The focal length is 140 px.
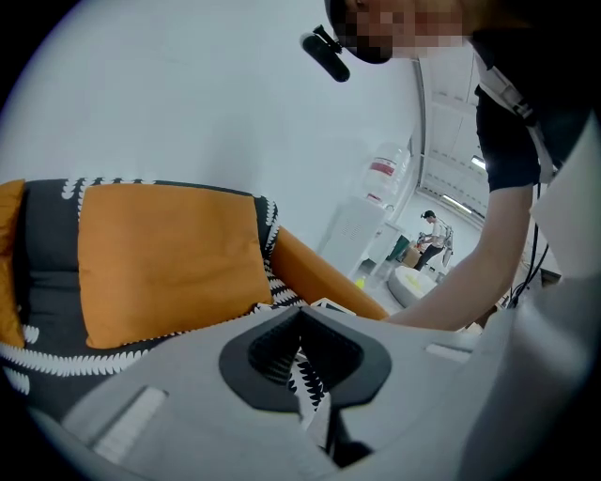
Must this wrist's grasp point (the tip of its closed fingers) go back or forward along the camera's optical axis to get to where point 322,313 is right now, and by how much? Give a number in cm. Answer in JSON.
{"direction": "back", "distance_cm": 2.1}

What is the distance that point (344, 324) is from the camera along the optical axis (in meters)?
0.072

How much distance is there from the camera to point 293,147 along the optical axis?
0.578 m

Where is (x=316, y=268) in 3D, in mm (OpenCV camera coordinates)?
(68, 109, 480)

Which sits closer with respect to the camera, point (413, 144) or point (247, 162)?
point (247, 162)

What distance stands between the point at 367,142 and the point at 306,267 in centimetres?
105.4

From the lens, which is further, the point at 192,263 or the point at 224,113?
the point at 224,113

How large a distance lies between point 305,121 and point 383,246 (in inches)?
70.42

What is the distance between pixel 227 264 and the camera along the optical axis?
335mm

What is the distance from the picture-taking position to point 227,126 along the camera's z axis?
371 millimetres

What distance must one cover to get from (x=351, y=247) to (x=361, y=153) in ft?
2.306

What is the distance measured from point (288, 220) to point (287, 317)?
70.0 centimetres

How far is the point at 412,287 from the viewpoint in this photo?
135.9 cm

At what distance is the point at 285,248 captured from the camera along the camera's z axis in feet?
1.834

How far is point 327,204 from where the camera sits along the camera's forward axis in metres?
0.925

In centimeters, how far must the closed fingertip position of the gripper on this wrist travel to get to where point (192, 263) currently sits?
28.9

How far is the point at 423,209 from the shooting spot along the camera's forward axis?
371.3 cm

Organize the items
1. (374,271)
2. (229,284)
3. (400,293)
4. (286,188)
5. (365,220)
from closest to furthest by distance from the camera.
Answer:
(229,284) → (286,188) → (365,220) → (400,293) → (374,271)

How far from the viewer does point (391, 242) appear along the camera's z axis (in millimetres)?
1683

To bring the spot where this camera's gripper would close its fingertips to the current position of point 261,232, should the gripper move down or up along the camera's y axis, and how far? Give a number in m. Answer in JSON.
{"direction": "up", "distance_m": 0.071}

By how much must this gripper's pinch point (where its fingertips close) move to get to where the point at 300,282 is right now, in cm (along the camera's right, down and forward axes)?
(0.6, 11.1, 38.6)

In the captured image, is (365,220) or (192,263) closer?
(192,263)

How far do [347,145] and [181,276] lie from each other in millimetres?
1032

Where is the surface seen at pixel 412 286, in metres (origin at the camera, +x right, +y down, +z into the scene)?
(1.419, 0.605, 1.400)

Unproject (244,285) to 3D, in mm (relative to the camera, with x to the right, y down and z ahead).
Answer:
(-140, 129, 353)

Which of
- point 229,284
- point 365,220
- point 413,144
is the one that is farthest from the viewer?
point 413,144

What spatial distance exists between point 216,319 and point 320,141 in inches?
33.25
